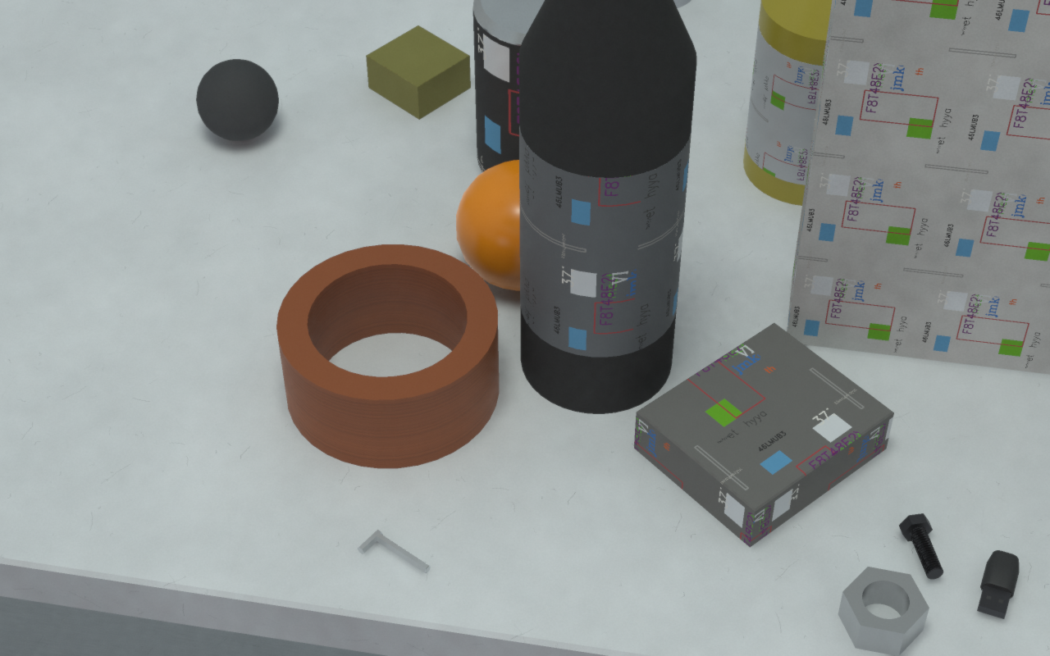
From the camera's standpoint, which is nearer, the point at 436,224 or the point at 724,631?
the point at 724,631

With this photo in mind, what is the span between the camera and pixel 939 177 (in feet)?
2.606

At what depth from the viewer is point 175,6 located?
109.5cm

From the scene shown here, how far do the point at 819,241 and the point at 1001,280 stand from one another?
0.288 ft

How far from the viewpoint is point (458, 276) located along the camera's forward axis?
0.850m

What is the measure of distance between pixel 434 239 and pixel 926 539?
31.2 cm

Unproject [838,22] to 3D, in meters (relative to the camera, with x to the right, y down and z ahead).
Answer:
(0.134, -0.130, 0.746)

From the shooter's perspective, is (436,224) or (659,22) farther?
(436,224)

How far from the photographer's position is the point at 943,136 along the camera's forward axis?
77.8 cm

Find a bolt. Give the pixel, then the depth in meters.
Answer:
[922,543], 0.783 meters

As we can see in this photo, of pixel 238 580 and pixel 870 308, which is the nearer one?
pixel 238 580

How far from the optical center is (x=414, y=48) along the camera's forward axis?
1.022 m

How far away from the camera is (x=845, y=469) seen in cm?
81.5

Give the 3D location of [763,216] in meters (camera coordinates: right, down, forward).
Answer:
(0.130, -0.061, 0.954)

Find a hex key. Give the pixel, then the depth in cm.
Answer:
(394, 548), 78.9 cm

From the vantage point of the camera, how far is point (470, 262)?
2.926 feet

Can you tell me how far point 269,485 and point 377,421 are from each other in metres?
0.063

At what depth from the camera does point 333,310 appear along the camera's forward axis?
86.0 cm

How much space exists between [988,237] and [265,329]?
36.0 centimetres
